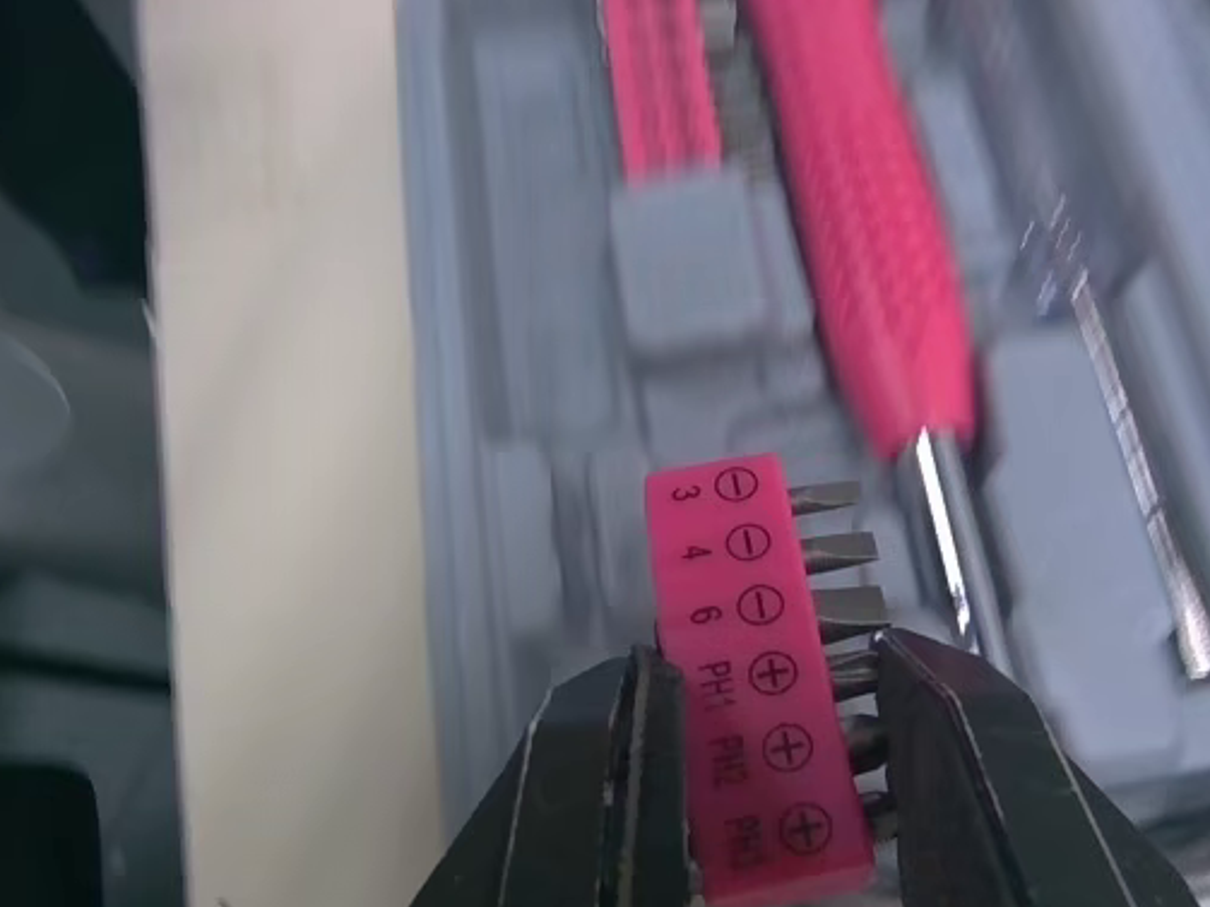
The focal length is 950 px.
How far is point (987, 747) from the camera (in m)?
0.072
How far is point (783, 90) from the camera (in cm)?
15.5
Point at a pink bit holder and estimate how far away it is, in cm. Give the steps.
Location: (742, 595)
Opposite edges: (709, 463), (793, 903)
Size in pixels = √((793 − 709)² + (903 − 463)²) = 448 px
Physical size ≈ 4.7 cm
Depth = focal length × physical size ÷ size in pixels = 950 × 4.7 ÷ 448 = 10.0 cm
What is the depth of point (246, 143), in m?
0.186
